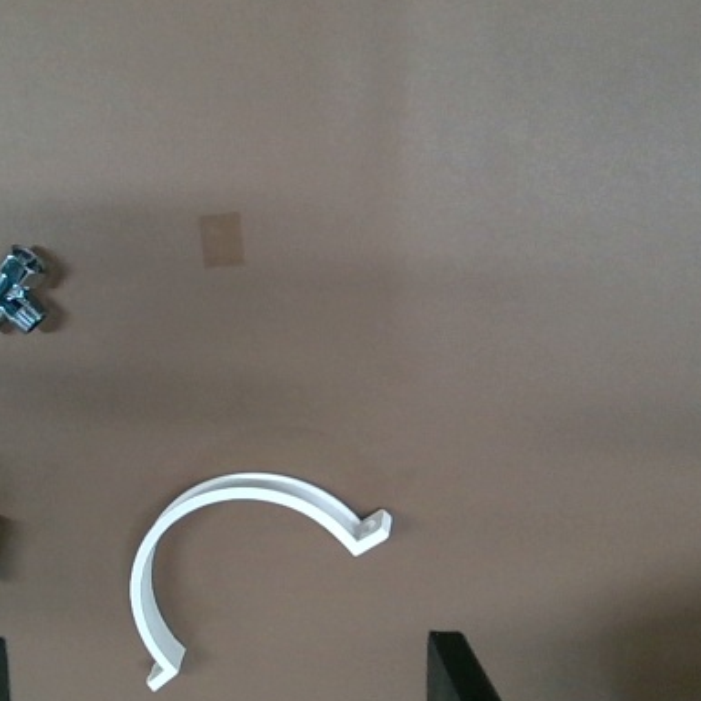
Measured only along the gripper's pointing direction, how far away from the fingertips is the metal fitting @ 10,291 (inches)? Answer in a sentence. The forward offset of the metal fitting @ 10,291 from the gripper's fingertips along the gripper's axis is 10.2 in.
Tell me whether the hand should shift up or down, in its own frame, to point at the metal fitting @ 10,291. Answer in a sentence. For pointing at the metal fitting @ 10,291, the required vertical shift in the gripper frame is up.
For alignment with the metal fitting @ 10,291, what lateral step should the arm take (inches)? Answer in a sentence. The sideways correction needed to align the end effector with the metal fitting @ 10,291 is 5.5 in left.
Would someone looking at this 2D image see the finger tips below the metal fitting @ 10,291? Yes.
